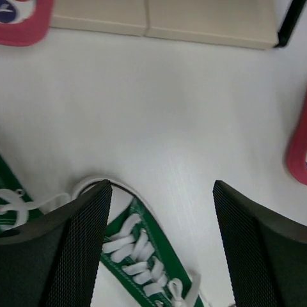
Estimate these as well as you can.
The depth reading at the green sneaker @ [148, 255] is 285 millimeters.
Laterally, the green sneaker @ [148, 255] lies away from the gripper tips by 19 millimeters left.
